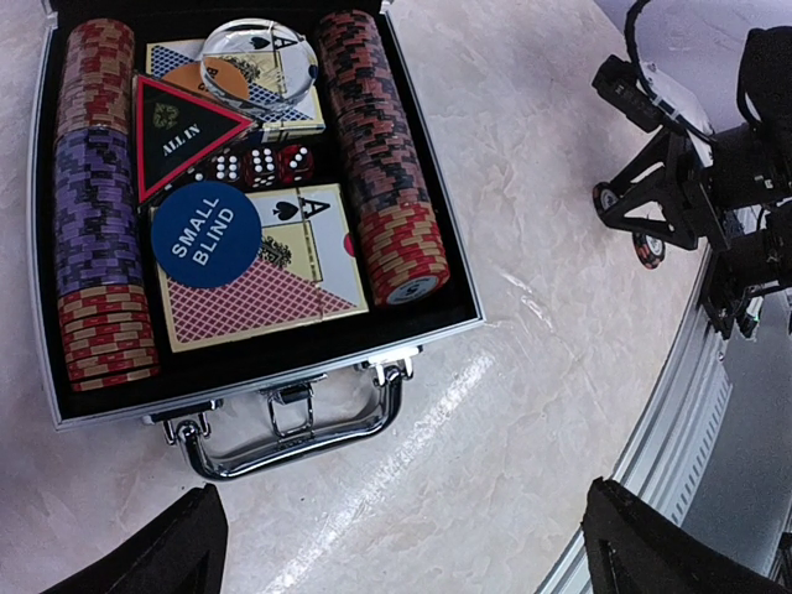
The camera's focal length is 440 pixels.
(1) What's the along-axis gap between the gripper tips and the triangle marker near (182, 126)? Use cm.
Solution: 12.0
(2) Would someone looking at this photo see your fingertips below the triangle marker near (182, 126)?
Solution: yes
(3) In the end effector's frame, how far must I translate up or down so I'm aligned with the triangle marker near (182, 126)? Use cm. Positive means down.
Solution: -8.1
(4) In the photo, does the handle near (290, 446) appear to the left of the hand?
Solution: yes
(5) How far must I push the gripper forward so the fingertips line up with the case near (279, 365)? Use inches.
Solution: 3.3
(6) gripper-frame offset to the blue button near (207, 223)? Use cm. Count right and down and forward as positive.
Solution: -8.2, -4.0, 10.7
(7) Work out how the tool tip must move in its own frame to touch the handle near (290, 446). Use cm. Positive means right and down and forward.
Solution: -5.1, 5.9, 8.0
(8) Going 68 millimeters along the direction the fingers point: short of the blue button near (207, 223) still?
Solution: yes
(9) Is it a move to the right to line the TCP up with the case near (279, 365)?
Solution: no
